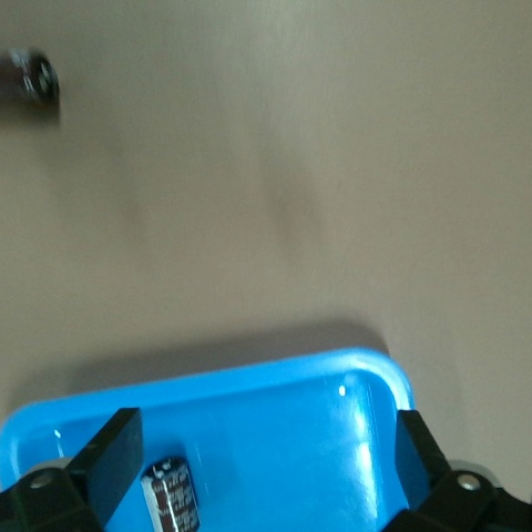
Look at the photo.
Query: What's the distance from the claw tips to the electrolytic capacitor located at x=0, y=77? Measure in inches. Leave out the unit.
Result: 9.7
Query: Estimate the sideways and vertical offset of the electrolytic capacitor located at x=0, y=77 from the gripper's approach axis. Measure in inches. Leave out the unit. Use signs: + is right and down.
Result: -6.2, -6.5
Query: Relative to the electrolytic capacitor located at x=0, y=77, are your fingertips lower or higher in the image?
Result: lower
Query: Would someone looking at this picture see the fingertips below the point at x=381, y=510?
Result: no
